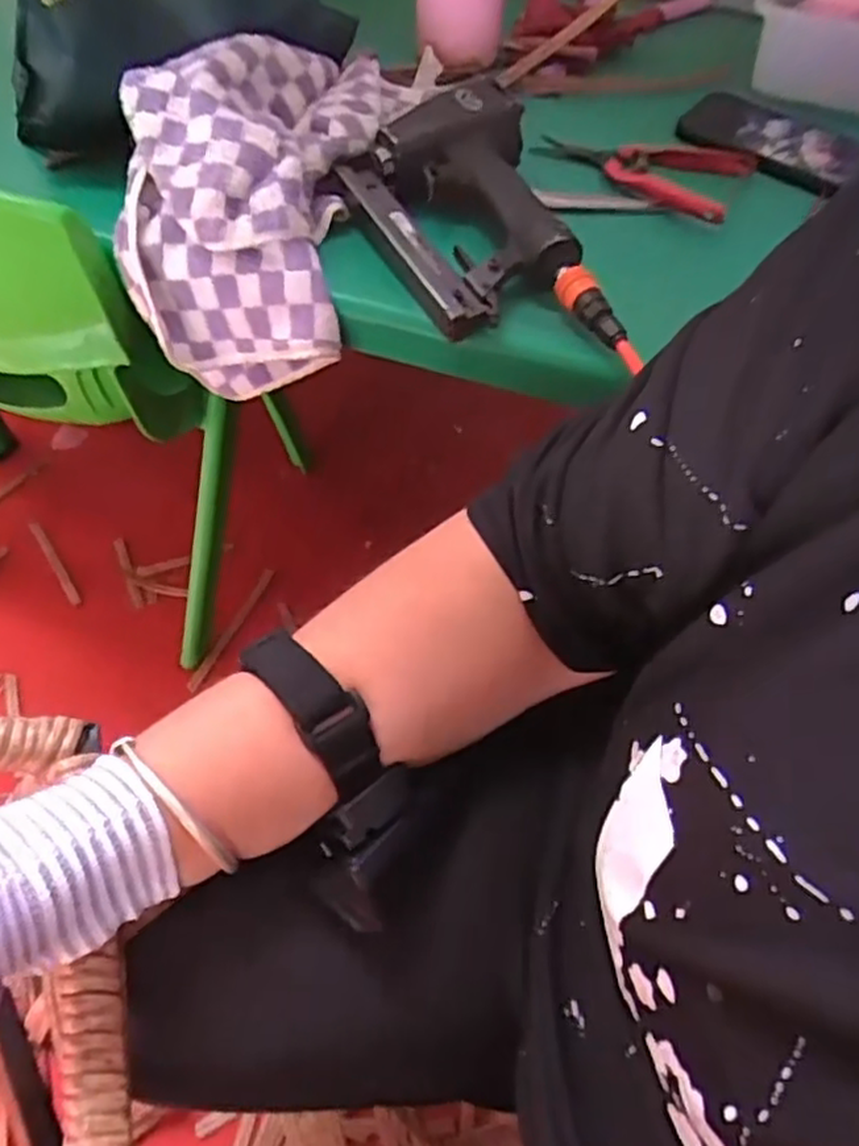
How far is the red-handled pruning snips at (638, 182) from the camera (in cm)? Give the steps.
Endpoints: (545, 149), (755, 172)
True span ≈ 15.7 cm
Span in the image = √((755 − 545)² + (172 − 149)²) = 211 px
Focal length ≈ 770 px
Depth = focal length × true span / span in the image = 770 × 15.7 / 211 = 57.3 cm
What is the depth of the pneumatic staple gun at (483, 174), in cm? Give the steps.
Endpoints: (429, 97), (548, 285)
True span ≈ 15.2 cm
Span in the image = √((548 − 429)² + (285 − 97)²) = 222 px
Depth = focal length × true span / span in the image = 770 × 15.2 / 222 = 52.7 cm
